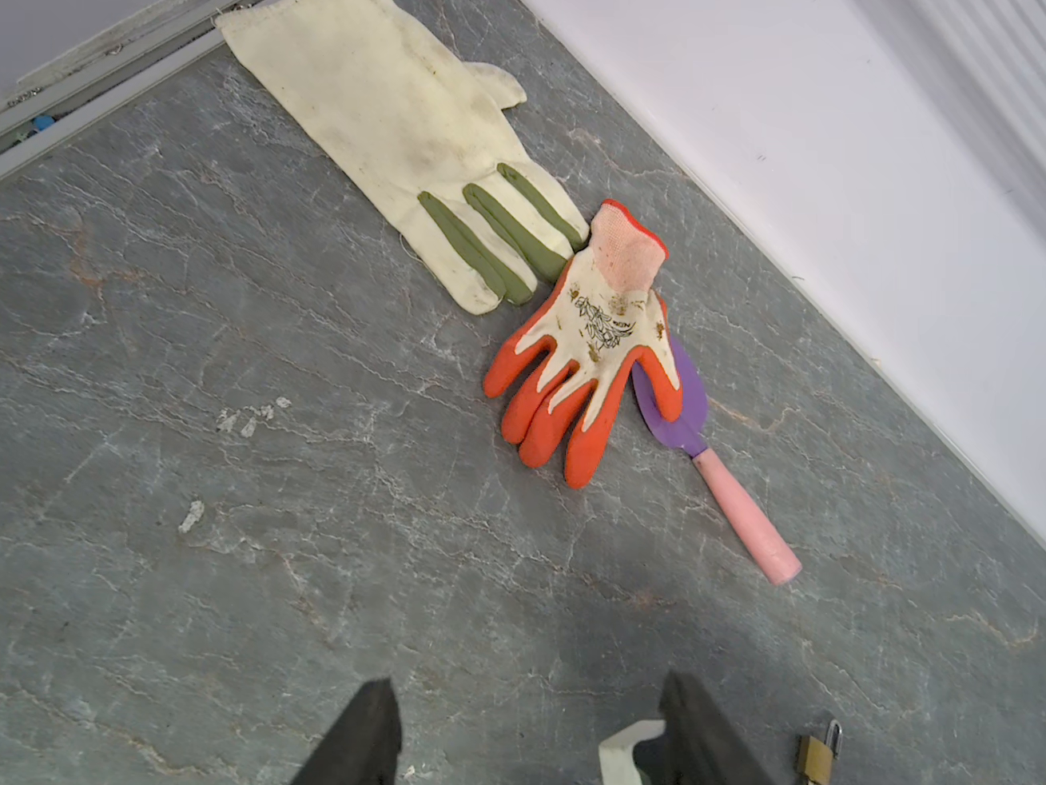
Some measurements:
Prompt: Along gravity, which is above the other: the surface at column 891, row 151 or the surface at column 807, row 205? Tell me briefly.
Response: It's the surface at column 891, row 151.

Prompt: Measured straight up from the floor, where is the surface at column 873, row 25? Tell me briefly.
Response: Its height is 0.159 metres.

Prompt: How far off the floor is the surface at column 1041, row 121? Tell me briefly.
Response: It's 0.198 metres up.

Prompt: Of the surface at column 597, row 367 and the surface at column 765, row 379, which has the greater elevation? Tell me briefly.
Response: The surface at column 597, row 367 is higher.

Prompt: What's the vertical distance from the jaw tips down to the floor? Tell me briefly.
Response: I'd estimate 0.214 metres.

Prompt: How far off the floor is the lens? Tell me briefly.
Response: It's 0.309 metres up.

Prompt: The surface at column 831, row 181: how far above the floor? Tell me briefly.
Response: It's 0.069 metres up.

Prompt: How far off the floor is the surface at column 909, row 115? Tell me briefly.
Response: Its height is 0.142 metres.

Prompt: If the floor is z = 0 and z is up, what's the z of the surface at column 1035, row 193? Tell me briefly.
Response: Its height is 0.171 metres.

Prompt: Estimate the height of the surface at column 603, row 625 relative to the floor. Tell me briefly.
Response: Its height is 0.000 metres.

